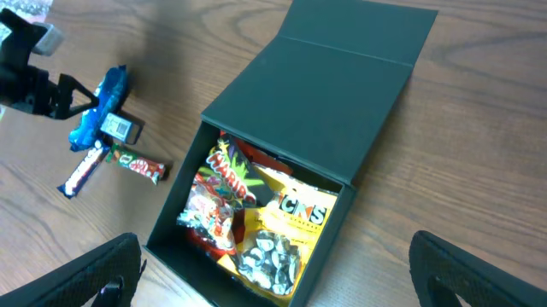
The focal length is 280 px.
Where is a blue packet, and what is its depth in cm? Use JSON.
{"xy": [111, 89], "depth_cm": 50.9}
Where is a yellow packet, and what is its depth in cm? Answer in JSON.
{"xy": [284, 224], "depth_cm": 31.7}
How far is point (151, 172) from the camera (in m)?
0.449
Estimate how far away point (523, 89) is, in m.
0.291
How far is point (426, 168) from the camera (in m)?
0.312
